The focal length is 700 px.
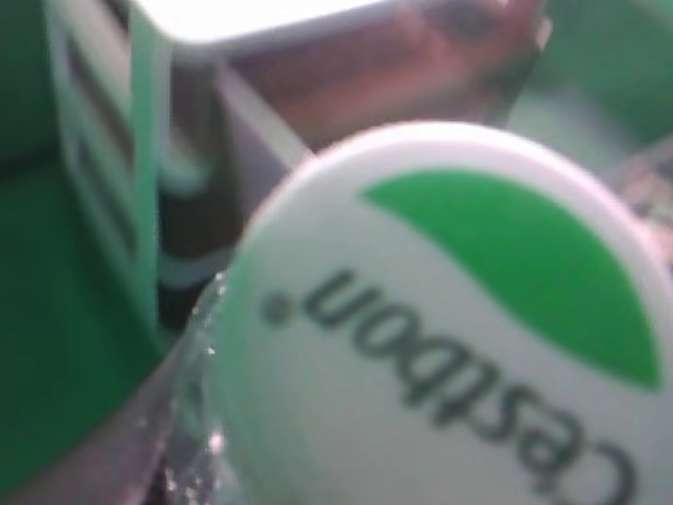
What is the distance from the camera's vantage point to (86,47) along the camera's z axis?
1.526ft

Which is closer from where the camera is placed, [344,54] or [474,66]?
[344,54]

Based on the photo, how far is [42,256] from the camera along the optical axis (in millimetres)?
593

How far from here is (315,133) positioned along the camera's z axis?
464 millimetres

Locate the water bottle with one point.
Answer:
(454, 347)

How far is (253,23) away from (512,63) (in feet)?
0.873

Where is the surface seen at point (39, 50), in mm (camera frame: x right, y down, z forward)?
(-247, -167, 570)

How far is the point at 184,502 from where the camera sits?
0.073m

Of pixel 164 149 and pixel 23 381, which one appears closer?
pixel 164 149

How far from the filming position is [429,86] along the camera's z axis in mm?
505

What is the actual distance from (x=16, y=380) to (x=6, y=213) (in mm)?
162

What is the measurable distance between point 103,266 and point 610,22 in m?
0.448

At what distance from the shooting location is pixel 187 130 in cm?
39.8

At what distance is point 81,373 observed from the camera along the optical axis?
540 millimetres

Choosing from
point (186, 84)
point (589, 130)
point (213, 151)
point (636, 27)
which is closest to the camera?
point (186, 84)

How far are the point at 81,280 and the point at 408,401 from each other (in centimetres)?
56.9

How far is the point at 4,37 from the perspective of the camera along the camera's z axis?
0.544 meters

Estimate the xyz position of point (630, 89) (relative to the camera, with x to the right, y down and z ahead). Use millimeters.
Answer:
(221, -123, 525)
